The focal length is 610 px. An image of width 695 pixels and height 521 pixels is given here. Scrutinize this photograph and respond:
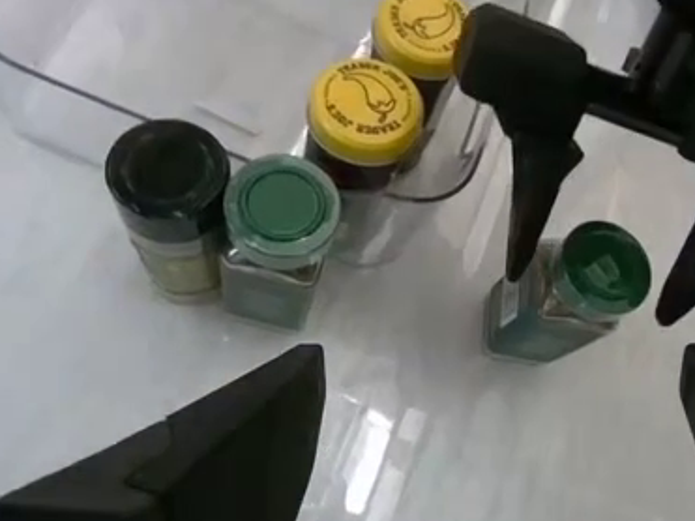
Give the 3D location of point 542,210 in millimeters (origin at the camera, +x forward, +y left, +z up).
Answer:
(237, -79, 20)

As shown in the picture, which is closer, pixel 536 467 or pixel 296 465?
pixel 296 465

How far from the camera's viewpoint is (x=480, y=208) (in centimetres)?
38.1

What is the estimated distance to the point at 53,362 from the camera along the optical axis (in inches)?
12.48

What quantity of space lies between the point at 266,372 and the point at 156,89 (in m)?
0.322

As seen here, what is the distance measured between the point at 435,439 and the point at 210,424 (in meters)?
0.267

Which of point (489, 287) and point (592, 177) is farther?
point (592, 177)

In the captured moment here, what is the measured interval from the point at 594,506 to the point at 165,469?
321 mm

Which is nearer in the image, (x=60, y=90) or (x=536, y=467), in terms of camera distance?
(x=536, y=467)

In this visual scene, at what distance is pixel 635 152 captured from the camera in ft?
1.370

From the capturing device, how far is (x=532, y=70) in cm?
19.8

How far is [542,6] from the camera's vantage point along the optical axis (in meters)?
0.456

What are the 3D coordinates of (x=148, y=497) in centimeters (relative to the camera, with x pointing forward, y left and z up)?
(6.1, 1.8, -2.3)

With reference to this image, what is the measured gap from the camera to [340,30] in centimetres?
41.6

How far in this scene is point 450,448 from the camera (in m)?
0.324

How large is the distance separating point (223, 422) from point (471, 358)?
283 mm

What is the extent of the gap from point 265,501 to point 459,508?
0.852 feet

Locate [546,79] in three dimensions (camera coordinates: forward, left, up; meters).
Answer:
(0.199, -0.068, 0.062)

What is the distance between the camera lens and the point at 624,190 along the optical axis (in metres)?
0.404

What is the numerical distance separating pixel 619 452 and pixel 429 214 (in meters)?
0.182

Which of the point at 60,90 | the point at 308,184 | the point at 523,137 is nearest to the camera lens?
the point at 523,137

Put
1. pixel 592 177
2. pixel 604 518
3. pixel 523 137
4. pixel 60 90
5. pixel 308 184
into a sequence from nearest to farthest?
pixel 523 137 < pixel 308 184 < pixel 604 518 < pixel 60 90 < pixel 592 177

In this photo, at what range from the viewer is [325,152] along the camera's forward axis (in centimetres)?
26.4
